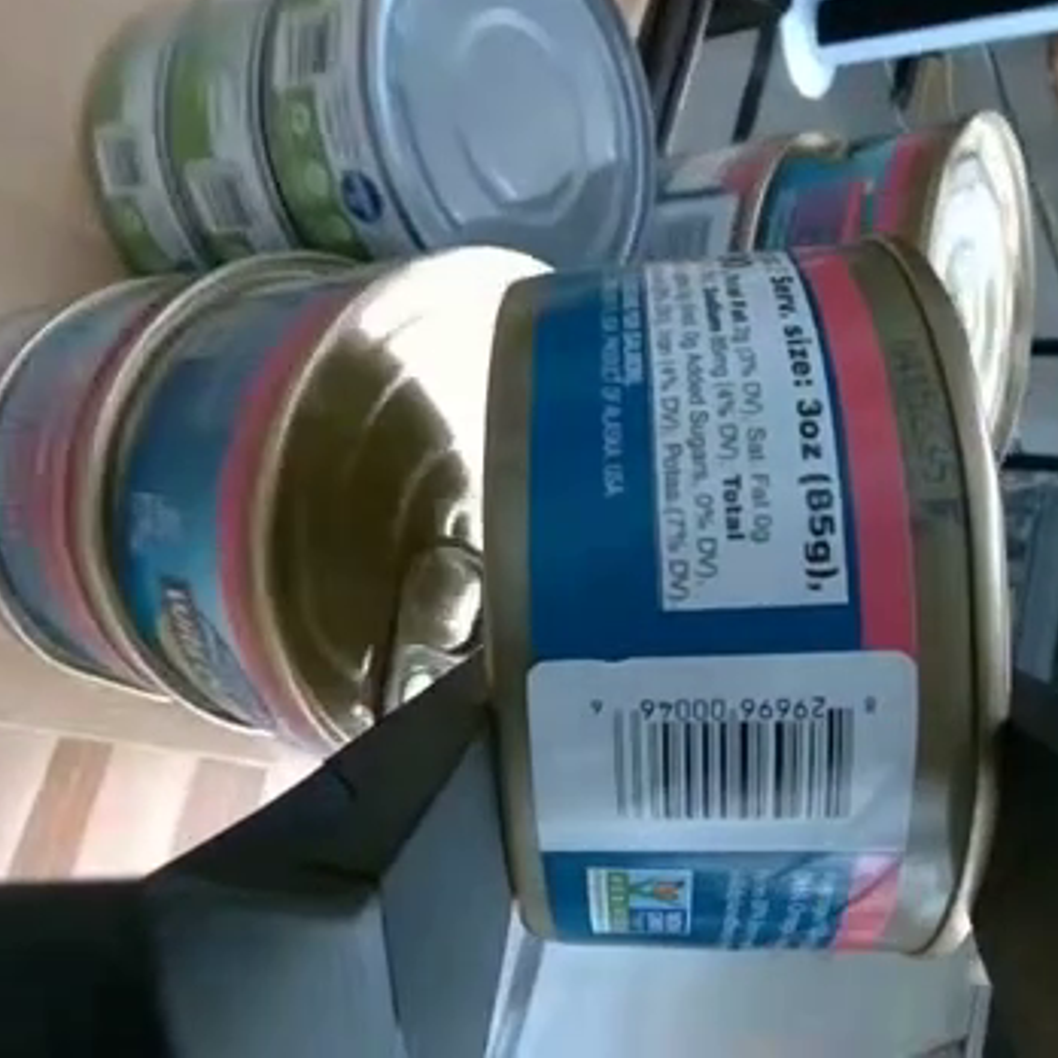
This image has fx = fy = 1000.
- point-to-point distance the tin at pixel <126, 150>–the can at pixel <746, 636> (cm): 19
- width (the can at pixel <746, 636>) (cm): 4
- greater camera distance (the can at pixel <746, 636>, the tin at pixel <126, 150>): tin
- the can at pixel <746, 636> end-to-end length (cm): 7
